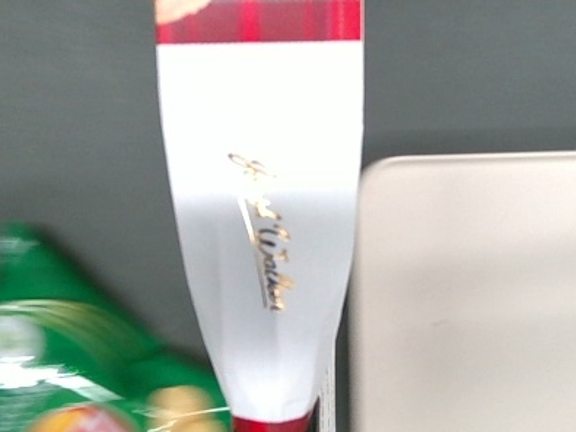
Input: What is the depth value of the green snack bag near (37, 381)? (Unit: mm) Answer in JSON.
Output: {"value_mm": 299}
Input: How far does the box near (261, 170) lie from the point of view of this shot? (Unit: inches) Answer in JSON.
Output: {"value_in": 4.5}
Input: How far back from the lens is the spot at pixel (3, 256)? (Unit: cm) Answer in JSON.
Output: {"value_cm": 32.8}
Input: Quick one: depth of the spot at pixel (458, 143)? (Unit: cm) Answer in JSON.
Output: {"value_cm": 38.4}
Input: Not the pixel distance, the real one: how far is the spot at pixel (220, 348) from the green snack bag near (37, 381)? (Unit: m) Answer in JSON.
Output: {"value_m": 0.219}
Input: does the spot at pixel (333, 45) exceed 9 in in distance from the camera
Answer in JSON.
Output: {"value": false}
